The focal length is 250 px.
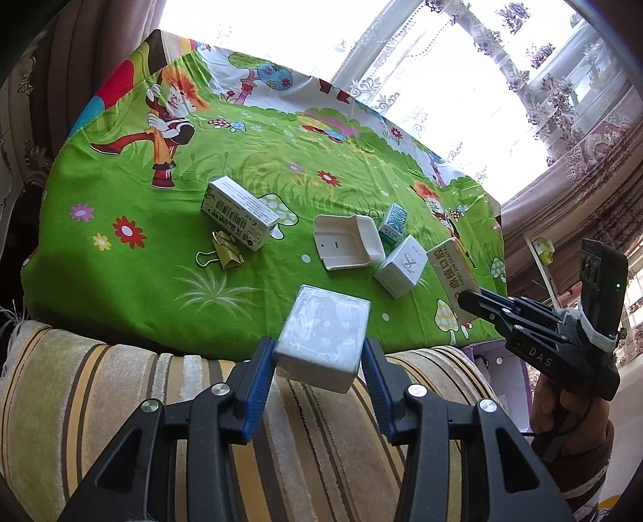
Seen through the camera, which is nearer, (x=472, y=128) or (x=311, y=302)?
(x=311, y=302)

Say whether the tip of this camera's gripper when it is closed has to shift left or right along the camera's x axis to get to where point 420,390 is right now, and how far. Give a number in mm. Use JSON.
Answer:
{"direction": "right", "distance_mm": 36}

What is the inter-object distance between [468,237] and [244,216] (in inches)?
22.54

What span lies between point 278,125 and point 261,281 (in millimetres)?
330

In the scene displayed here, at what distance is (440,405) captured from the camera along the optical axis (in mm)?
65

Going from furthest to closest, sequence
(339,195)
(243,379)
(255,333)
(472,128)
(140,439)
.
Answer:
(472,128)
(339,195)
(255,333)
(243,379)
(140,439)

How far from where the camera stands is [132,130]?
19.7 cm

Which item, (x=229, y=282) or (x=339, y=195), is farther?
(x=339, y=195)

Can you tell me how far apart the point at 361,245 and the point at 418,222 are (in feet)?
0.739

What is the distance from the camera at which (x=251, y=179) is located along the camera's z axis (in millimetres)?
282

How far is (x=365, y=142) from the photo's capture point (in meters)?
0.534

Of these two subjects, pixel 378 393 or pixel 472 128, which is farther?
pixel 472 128

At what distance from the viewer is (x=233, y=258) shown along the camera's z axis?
0.206m

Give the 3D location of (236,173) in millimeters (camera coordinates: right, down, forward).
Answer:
(-99, -127, 273)

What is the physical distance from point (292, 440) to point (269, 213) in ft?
0.599

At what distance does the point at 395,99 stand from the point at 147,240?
76.5 centimetres

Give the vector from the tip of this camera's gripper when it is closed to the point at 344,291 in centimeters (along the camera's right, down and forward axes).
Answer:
(2.9, -2.0, 13.3)

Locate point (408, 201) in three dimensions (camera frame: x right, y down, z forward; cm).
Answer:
(19.1, -15.9, 47.4)

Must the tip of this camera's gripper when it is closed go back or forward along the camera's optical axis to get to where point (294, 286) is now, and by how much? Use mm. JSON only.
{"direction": "forward", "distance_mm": 106}

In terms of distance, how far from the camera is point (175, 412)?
64 millimetres

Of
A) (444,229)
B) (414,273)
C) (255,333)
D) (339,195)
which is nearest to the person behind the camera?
(255,333)

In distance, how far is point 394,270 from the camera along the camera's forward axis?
10.81 inches

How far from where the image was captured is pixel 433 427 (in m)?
0.056

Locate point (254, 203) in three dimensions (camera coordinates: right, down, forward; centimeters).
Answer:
(-5.7, -6.8, 21.5)

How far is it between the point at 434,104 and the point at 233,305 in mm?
841

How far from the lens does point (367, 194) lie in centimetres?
39.6

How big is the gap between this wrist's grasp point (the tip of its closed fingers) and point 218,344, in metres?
0.094
